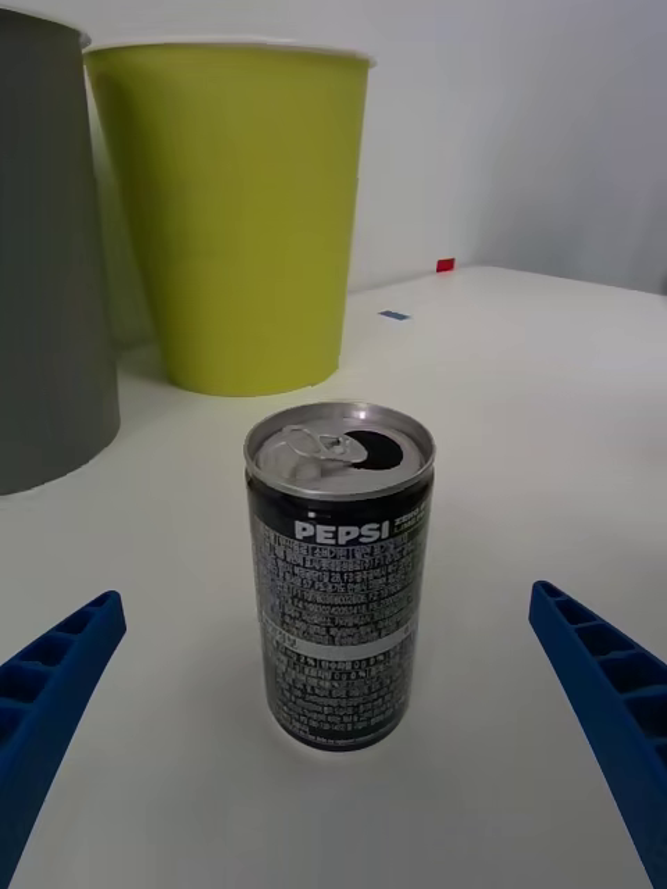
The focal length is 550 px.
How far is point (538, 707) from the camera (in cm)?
19.4
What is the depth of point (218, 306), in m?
0.396
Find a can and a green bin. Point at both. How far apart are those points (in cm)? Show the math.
Can: pixel (342, 592), depth ≈ 14.1 cm
Green bin: pixel (235, 215), depth ≈ 36.2 cm
Difference in the image plane ≈ 20.3 cm
Depth difference = 36.2 − 14.1 = 22.1 cm
Total distance = √(difference in the image plane² + depth difference²) = √(20.3² + 22.1²) = 30.0 cm
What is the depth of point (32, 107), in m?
0.249
